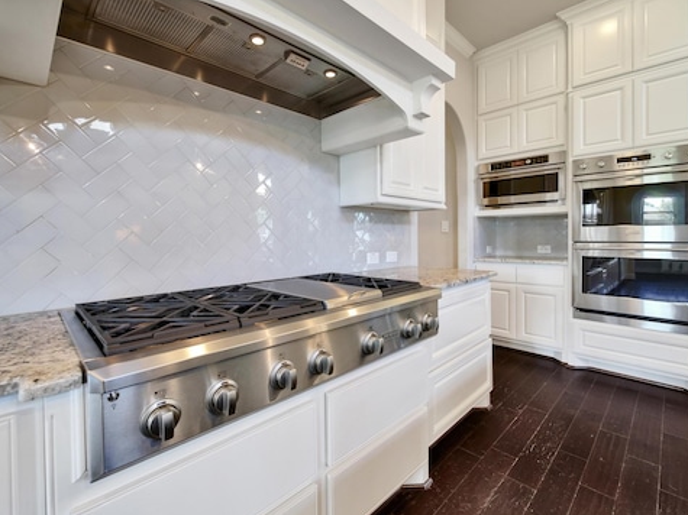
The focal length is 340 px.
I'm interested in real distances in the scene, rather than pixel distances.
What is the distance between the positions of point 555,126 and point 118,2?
331cm

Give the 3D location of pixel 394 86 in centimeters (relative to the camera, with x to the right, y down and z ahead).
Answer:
(22, -75, 142)

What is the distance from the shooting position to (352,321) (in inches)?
44.7

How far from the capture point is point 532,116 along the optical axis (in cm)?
312

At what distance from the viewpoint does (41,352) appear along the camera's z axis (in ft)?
2.33

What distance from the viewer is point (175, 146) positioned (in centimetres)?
134

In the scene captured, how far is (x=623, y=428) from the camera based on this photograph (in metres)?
2.08

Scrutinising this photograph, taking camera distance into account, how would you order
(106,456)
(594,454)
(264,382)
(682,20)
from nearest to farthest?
(106,456) < (264,382) < (594,454) < (682,20)

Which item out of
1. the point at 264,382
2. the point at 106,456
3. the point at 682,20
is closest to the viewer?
the point at 106,456

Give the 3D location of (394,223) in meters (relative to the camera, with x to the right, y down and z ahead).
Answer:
(0.36, -0.26, 2.43)

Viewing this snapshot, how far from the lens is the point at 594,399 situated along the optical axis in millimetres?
2435

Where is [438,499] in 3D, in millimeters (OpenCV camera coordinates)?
(406, 1052, 1554)

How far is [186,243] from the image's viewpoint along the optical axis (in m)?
1.38

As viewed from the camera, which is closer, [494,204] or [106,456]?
[106,456]

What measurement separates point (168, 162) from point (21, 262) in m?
0.58

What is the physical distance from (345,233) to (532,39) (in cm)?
277

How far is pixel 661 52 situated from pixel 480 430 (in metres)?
2.99

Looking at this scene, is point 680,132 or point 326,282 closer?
point 326,282

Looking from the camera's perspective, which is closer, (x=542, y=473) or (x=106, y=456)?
(x=106, y=456)

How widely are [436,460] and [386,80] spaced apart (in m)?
1.87

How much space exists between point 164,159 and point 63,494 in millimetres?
1082

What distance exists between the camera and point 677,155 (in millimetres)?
2419

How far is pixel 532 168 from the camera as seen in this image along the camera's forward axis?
3.13 m
